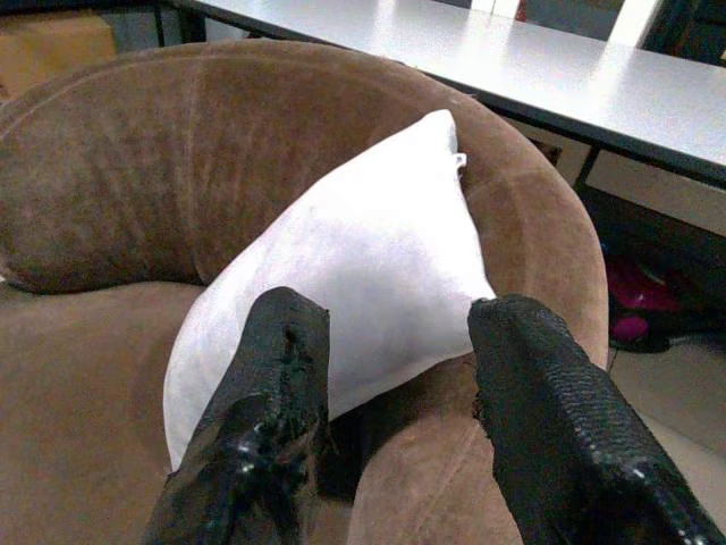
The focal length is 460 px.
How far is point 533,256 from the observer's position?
0.410m

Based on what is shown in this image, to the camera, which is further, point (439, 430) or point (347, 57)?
point (347, 57)

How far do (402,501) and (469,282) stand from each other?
171 millimetres

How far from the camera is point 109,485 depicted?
46.8cm

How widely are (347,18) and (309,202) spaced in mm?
617

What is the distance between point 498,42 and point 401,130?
1.507ft

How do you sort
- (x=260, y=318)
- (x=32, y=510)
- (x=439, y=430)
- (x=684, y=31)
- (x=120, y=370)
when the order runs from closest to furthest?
1. (x=260, y=318)
2. (x=439, y=430)
3. (x=32, y=510)
4. (x=120, y=370)
5. (x=684, y=31)

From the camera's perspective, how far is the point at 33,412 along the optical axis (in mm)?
518

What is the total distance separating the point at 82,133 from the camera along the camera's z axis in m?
0.627

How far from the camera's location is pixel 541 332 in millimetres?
77

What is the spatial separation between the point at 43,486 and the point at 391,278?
42.3 centimetres

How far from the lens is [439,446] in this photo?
338 mm

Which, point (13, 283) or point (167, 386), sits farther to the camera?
point (13, 283)

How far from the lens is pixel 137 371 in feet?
1.901

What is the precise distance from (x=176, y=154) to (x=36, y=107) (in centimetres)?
18.5

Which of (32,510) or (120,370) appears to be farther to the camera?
(120,370)

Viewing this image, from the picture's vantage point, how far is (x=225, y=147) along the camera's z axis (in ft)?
2.097

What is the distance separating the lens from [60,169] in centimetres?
62.7

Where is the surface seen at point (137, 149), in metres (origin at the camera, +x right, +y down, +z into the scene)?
(-0.321, -0.170, 0.648)

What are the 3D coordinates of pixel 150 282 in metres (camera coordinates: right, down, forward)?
(-0.344, 0.019, 0.735)

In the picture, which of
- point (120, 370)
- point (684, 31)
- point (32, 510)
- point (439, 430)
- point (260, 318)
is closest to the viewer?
point (260, 318)

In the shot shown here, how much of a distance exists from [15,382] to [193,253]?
273 millimetres

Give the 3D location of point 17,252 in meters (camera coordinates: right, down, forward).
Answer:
(-0.487, -0.025, 0.644)
